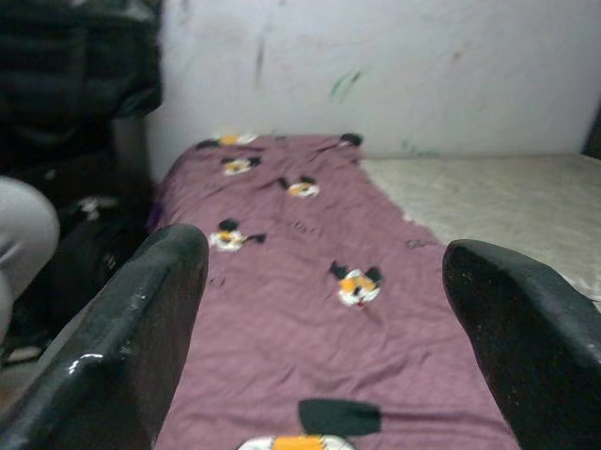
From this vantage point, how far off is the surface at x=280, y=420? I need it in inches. 19.1in.
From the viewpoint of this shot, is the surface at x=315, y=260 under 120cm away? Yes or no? Yes.
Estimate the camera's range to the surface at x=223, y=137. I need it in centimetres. 131.4cm.
